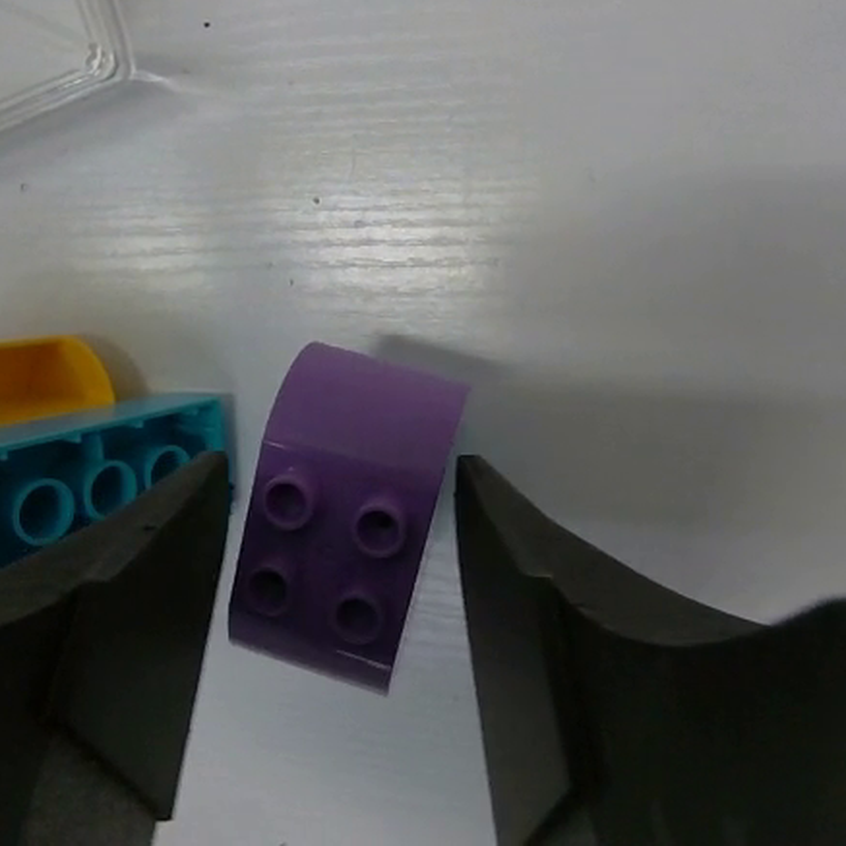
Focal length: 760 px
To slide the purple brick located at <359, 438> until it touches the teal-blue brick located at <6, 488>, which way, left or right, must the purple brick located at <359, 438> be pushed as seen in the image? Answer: Left.
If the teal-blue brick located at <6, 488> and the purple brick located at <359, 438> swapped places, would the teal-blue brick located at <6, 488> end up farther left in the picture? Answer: No.
